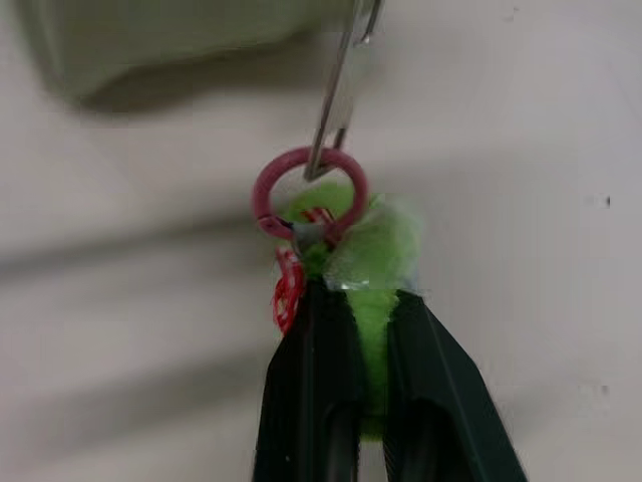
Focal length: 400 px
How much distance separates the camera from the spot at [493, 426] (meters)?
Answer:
Looks like 0.059 m.
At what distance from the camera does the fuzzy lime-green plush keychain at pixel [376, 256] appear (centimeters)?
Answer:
Roughly 8.5 cm.
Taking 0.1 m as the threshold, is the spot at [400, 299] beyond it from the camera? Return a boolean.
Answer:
false
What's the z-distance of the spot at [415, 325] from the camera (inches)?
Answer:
Close to 2.8 in.
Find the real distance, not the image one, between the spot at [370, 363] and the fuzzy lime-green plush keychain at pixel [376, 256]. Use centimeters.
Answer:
Around 2.4 cm.
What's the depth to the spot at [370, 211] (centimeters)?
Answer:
Approximately 9.6 cm.
